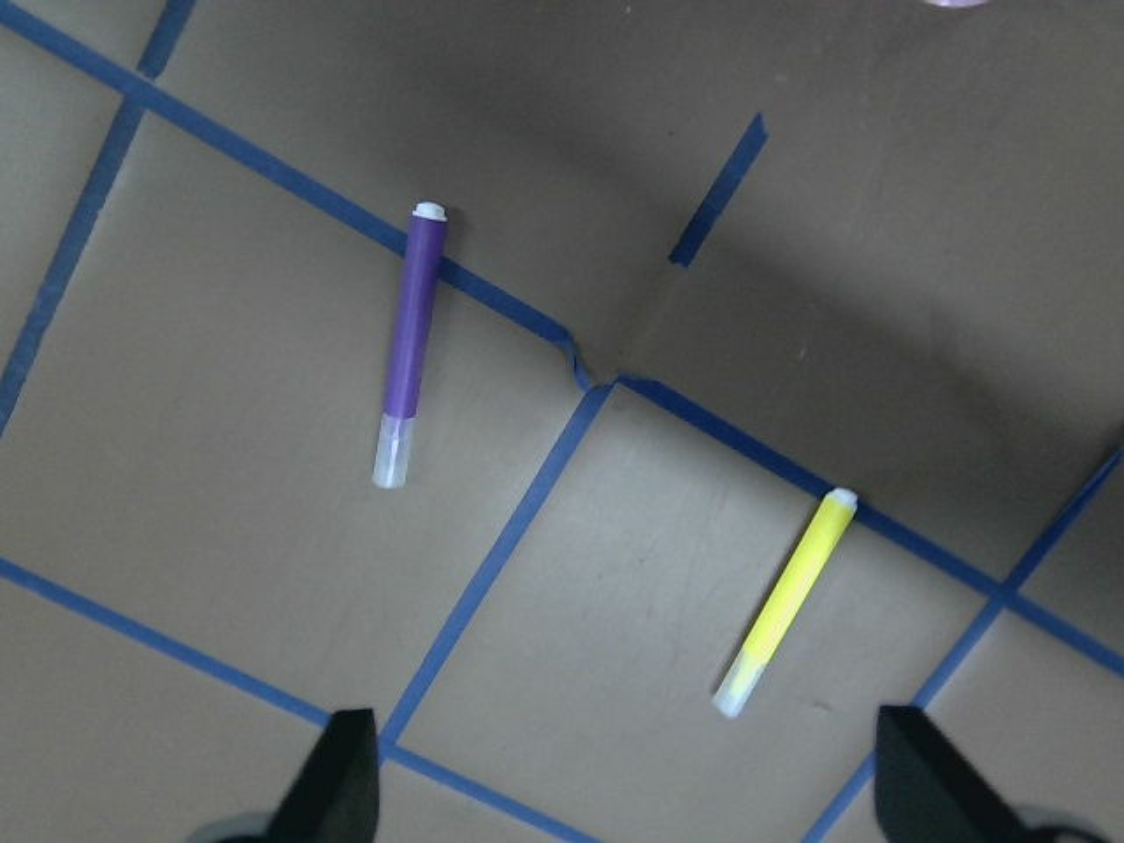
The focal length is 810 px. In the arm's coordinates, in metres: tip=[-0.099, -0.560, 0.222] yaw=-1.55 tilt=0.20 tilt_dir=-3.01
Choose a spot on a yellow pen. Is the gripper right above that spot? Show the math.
Yellow pen: pixel (833, 517)
Where the gripper would land: (581, 399)
Error right in the picture ≈ 0.122 m
Error up in the picture ≈ -0.059 m
Picture right, in the arm's axes = (cos(yaw), sin(yaw)) = (cos(-1.55), sin(-1.55)) = (0.021, -1.000)
Picture up, in the arm's axes = (-sin(yaw), cos(yaw)) = (1.000, 0.021)
Move = error right × picture right + error up × picture up = 0.122 × (0.021, -1.000) + (-0.059) × (1.000, 0.021) = (-0.056, -0.123) m
Goal = tip + move = (-0.099, -0.560) + (-0.056, -0.123) = (-0.155, -0.683) m
Distance to move = √((-0.056)² + (-0.123)²) = 0.135 m
Lined up (within 0.02 m)? 0.135 ≥ 0.02, so no
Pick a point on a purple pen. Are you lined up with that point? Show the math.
Purple pen: pixel (427, 223)
Where the gripper would land: (581, 399)
Error right in the picture ≈ -0.066 m
Error up in the picture ≈ 0.080 m
Picture right, in the arm's axes = (cos(yaw), sin(yaw)) = (cos(-1.55), sin(-1.55)) = (0.021, -1.000)
Picture up, in the arm's axes = (-sin(yaw), cos(yaw)) = (1.000, 0.021)
Move = error right × picture right + error up × picture up = -0.066 × (0.021, -1.000) + 0.080 × (1.000, 0.021) = (0.079, 0.068) m
Goal = tip + move = (-0.099, -0.560) + (0.079, 0.068) = (-0.020, -0.492) m
Distance to move = √(0.079² + 0.068²) = 0.104 m
Lined up (within 0.02 m)? 0.104 ≥ 0.02, so no
